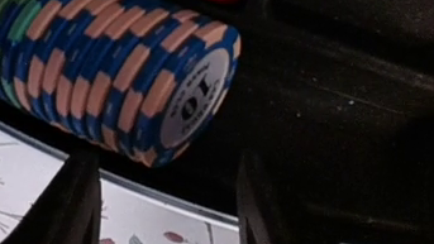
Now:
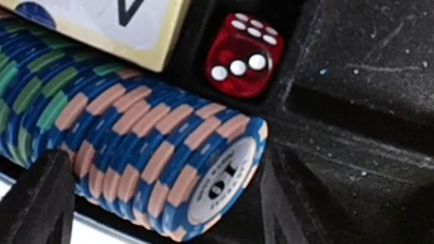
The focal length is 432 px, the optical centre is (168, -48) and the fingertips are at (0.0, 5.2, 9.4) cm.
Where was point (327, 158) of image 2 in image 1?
[312, 84]
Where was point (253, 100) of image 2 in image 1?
[232, 6]
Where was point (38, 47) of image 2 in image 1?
out of view
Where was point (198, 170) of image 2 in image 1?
[175, 75]
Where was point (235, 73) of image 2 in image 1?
out of view
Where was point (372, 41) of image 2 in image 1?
out of view
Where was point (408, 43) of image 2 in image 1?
out of view
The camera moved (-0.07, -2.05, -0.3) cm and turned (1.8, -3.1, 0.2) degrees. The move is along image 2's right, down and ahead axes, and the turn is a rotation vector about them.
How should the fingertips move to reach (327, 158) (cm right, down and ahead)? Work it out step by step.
Match in image 1: (312, 84)
Lens distortion: too large to triangulate
Estimated depth ≈ 11.1 cm
Right of the camera ≈ 4.6 cm
Down from the camera ≈ 6.0 cm
Offset = (right, down, depth) - fingertips = (4.6, 6.0, 11.1) - (0.0, 5.2, 9.4) = (4.6, 0.8, 1.7) cm
If I closed now, would that point be between the fingertips? maybe
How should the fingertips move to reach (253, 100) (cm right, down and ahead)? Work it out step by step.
Match in image 1: (232, 6)
Lens distortion: too large to triangulate
Estimated depth ≈ 10.0 cm
Right of the camera ≈ 2.1 cm
Down from the camera ≈ 3.6 cm
Offset = (right, down, depth) - fingertips = (2.1, 3.6, 10.0) - (0.0, 5.2, 9.4) = (2.1, -1.6, 0.6) cm
If I closed now, would that point be between the fingertips? maybe
